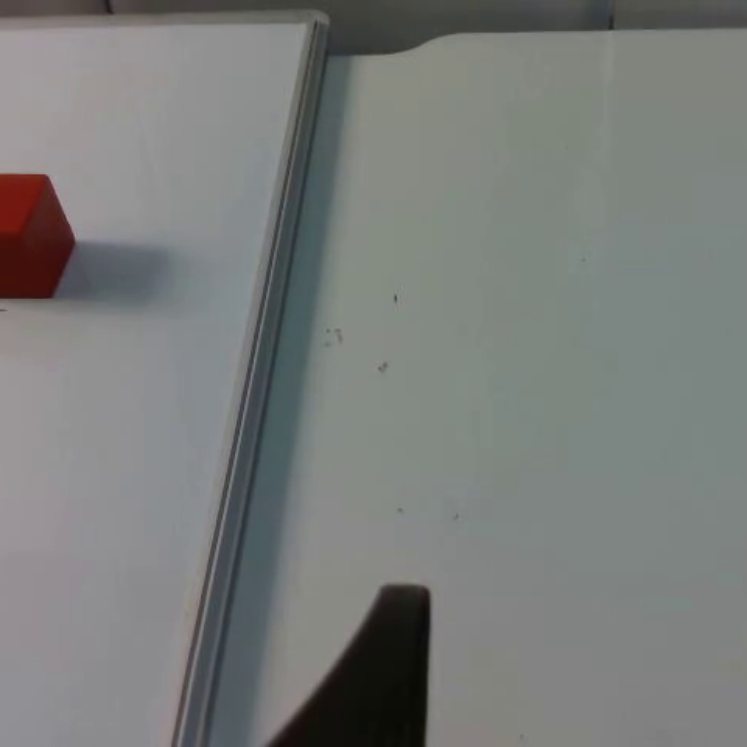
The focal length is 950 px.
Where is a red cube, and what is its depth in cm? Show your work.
Location: (14, 235)
Edge pixels: (22, 175), (22, 298)
Size in the image = 298 - 175 = 123 px
Real size ~ 6.7 cm
Depth = focal length * real size / size in the image = 950 * 6.7 / 123 = 51.7 cm
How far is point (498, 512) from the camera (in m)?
0.45
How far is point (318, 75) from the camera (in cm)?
69.1
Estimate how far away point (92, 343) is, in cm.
52.0
